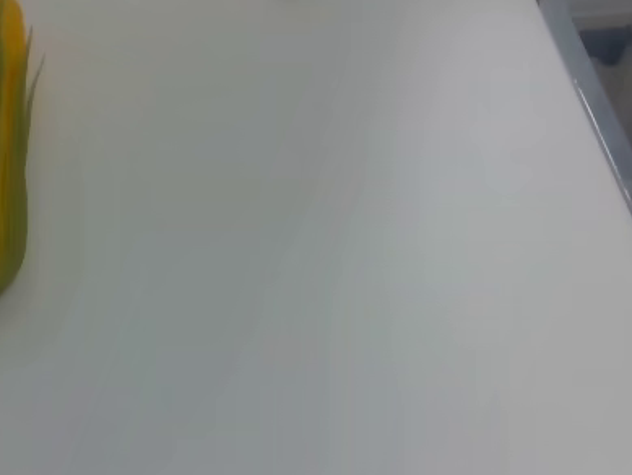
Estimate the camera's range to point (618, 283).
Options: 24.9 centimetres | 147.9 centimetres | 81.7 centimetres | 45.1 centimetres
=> 45.1 centimetres
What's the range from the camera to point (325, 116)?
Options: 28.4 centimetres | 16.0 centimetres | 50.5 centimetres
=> 50.5 centimetres
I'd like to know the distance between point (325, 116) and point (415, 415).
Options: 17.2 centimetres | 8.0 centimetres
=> 17.2 centimetres
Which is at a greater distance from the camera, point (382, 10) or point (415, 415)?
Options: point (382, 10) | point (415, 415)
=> point (382, 10)
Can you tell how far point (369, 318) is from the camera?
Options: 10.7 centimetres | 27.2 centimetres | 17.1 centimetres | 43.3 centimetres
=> 43.3 centimetres
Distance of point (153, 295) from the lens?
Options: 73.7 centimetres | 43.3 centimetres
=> 43.3 centimetres
